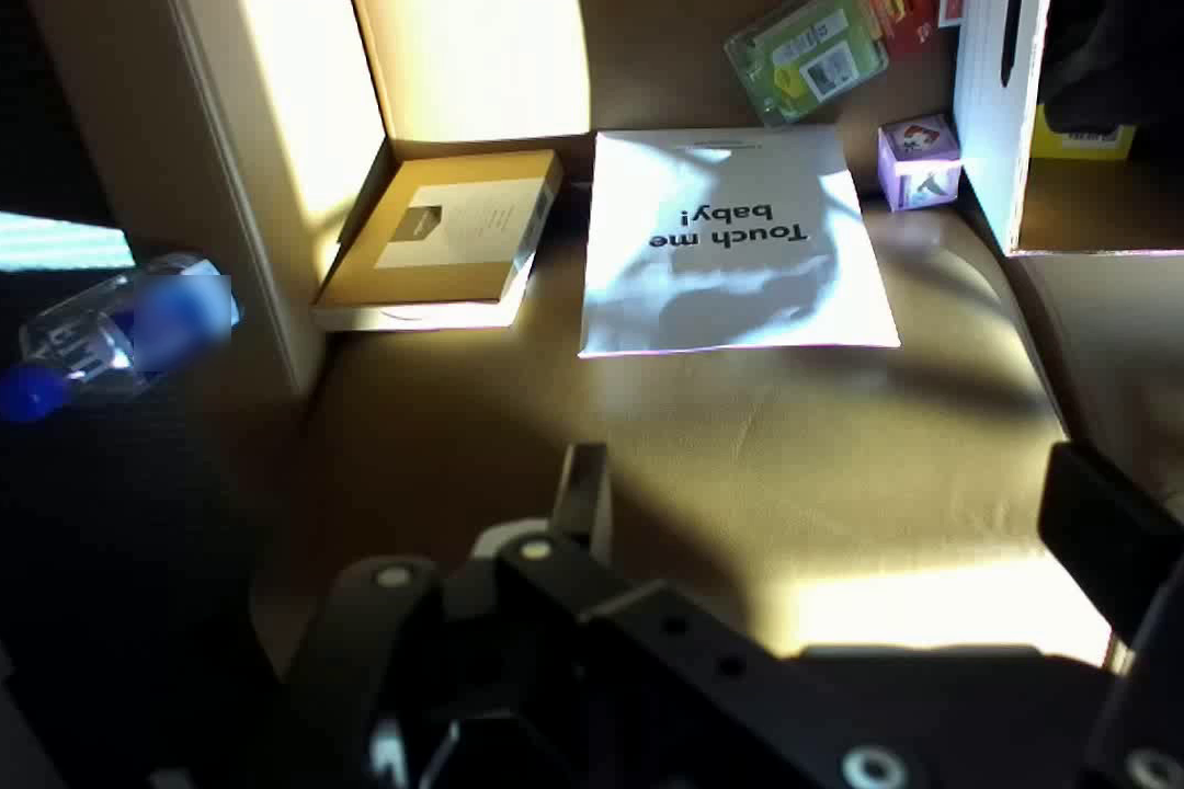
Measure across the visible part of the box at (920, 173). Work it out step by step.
Real size ≈ 8.3 cm
Endpoints: (911, 120), (926, 205)
Size in pixels = √((926 - 911)² + (205 - 120)²) = 86 px
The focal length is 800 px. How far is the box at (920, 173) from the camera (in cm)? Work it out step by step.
Depth = focal length × real size / size in pixels = 800 × 8.3 / 86 = 77.2 cm
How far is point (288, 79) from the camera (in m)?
0.624
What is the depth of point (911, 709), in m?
0.087
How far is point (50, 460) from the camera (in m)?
1.530
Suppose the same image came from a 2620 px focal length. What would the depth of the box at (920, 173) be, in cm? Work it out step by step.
Depth = focal length × real size / size in pixels = 2620 × 8.3 / 86 = 252.9 cm
